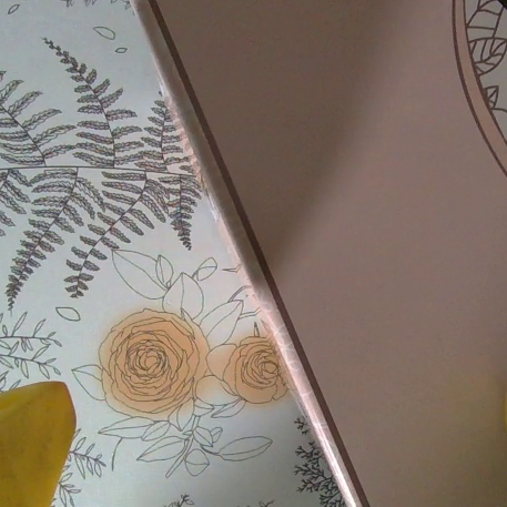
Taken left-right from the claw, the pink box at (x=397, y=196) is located 2.4 cm to the right.
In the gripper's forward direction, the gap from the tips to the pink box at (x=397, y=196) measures 2.2 cm.
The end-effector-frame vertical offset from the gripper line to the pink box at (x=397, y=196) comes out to 3.9 cm up.
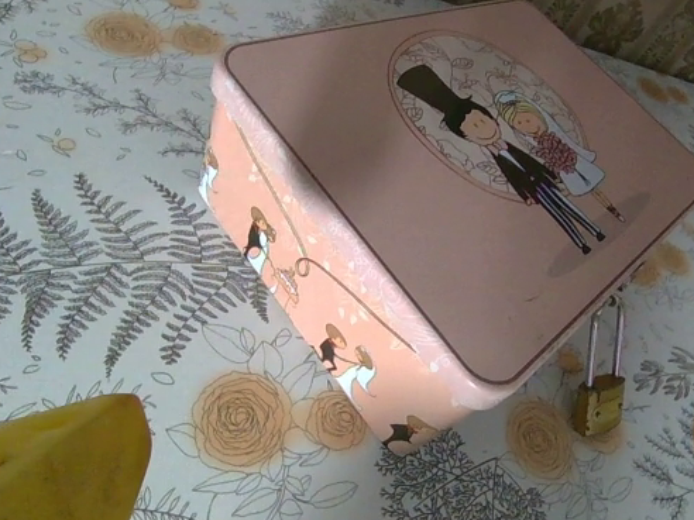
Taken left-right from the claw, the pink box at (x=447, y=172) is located 1.4 cm to the right.
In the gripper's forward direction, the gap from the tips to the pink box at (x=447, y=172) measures 15.3 cm.
